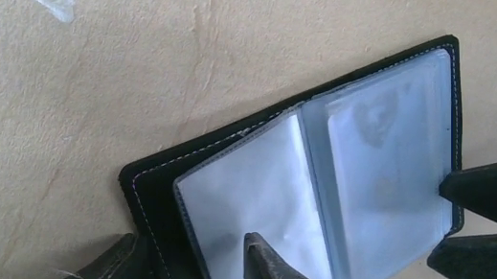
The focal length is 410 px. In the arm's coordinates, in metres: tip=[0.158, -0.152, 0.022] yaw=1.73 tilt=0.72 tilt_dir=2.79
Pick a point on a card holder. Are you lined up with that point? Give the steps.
Card holder: pixel (304, 158)
Spot straight below the gripper: (189, 237)
Gap right in the image ~ 0.048 m
Gap up in the image ~ 0.027 m
Image right, in the arm's axes = (cos(yaw), sin(yaw)) = (cos(1.73), sin(1.73)) = (-0.159, 0.987)
Image up, in the arm's axes = (-sin(yaw), cos(yaw)) = (-0.987, -0.159)
Move = gap right * image right + gap up * image up = 0.048 * (-0.159, 0.987) + 0.027 * (-0.987, -0.159) = (-0.034, 0.043) m
New position = tip + move = (0.158, -0.152) + (-0.034, 0.043) = (0.124, -0.109) m
Distance to move = sqrt((-0.034)**2 + 0.043**2) = 0.055 m
Lined up (within 0.02 m)? 0.055 >= 0.02, so no
